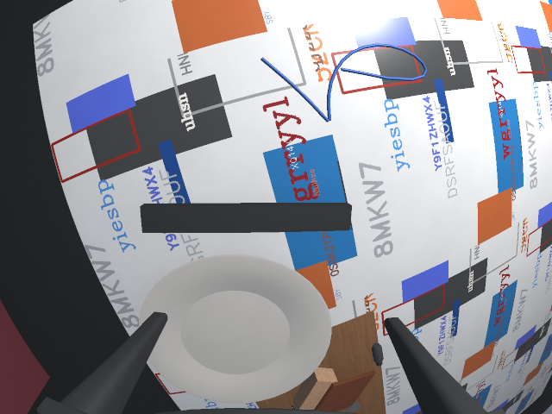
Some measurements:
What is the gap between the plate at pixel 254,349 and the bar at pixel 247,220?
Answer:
0.023 m.
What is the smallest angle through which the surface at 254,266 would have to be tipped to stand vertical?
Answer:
75°.
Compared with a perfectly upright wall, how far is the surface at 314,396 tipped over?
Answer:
89°.
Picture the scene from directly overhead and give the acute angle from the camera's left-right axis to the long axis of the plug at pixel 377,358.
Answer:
72°.
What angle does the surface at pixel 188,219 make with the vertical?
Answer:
90°.
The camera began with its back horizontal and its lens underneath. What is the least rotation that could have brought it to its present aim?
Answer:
15°.
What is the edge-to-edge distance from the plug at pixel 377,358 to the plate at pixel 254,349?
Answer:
0.079 m.
